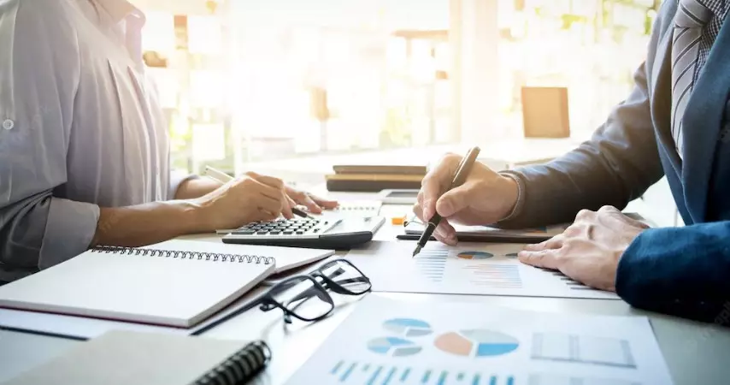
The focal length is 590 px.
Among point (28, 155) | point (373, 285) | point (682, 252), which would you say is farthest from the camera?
point (28, 155)

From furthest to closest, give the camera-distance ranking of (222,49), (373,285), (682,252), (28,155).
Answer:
(222,49) > (28,155) > (373,285) > (682,252)

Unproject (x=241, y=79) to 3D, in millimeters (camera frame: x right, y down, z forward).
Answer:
(-442, -405, 2115)

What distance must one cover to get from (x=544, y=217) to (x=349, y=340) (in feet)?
1.96

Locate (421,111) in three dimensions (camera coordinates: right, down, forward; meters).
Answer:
(0.21, -0.30, 2.21)

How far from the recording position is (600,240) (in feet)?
2.43

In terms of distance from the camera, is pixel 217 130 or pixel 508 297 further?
pixel 217 130

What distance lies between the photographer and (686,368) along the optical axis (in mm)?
457

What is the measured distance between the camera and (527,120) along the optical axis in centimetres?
213

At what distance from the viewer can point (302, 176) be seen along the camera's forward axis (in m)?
2.05

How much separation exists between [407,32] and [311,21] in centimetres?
35

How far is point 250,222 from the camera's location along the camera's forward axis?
3.55 feet

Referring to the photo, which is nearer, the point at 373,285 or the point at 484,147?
the point at 373,285

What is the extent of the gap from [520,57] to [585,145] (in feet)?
3.78

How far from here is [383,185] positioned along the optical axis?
5.25ft

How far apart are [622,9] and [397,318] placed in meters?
1.89

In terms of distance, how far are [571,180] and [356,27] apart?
1309 millimetres

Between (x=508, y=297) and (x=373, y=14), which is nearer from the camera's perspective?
(x=508, y=297)

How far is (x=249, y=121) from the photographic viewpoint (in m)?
2.16

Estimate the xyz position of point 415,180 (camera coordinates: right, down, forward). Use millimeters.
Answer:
(134, -33, 1591)

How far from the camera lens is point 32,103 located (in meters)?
1.02

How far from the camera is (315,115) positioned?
2158mm

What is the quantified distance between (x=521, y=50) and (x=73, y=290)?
1.90 meters
